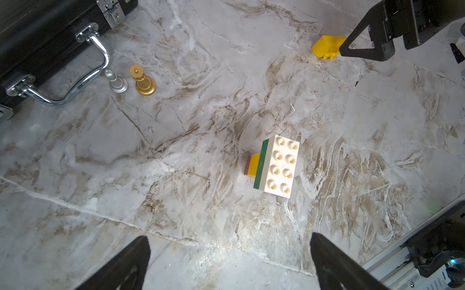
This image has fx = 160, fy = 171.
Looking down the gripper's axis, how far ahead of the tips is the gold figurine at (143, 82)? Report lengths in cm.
19.4 cm along the approach axis.
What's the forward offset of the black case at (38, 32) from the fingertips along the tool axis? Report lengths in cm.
16.6 cm ahead.
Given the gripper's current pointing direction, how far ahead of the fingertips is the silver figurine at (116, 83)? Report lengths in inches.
Still 7.7 in.
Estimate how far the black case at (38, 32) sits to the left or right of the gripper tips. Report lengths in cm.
That's 22.2 cm left.
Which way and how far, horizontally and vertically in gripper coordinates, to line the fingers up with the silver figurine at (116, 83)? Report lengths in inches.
Go 6.6 in left and 2.5 in up.
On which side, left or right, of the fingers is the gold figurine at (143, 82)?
The answer is left.
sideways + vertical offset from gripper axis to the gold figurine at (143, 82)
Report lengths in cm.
Move 12.6 cm left and 6.4 cm up.
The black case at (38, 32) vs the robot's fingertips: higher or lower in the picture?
In the picture, the black case at (38, 32) appears higher than the robot's fingertips.
